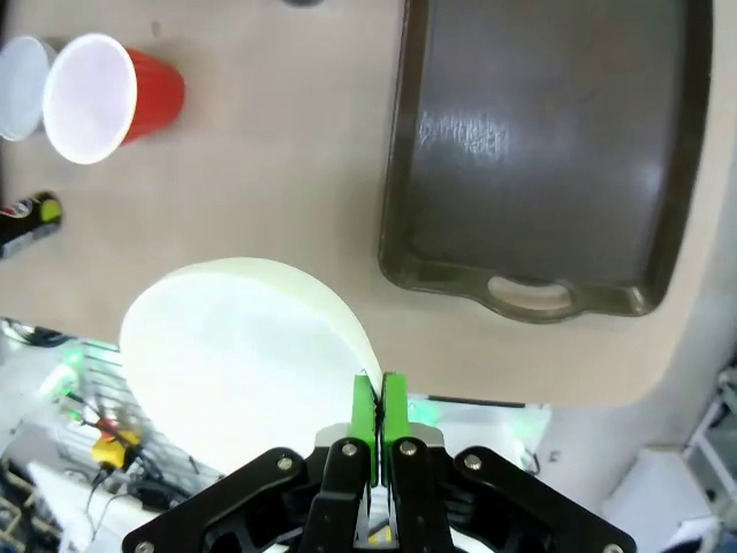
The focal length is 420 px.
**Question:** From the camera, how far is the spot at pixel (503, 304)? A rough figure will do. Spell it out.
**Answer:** Thirty-six centimetres.

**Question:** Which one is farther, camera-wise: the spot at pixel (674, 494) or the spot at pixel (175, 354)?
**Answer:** The spot at pixel (674, 494).

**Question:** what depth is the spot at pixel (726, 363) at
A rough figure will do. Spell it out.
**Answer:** One hundred thirty-nine centimetres.

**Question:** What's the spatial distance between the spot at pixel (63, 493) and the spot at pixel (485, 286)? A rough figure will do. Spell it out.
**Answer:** One hundred ten centimetres.

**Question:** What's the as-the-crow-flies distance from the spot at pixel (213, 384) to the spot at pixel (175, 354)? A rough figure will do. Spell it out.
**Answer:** Two centimetres.

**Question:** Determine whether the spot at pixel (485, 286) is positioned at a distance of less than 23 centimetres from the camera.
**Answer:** No.

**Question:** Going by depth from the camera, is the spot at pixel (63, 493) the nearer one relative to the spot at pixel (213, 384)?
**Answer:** No.

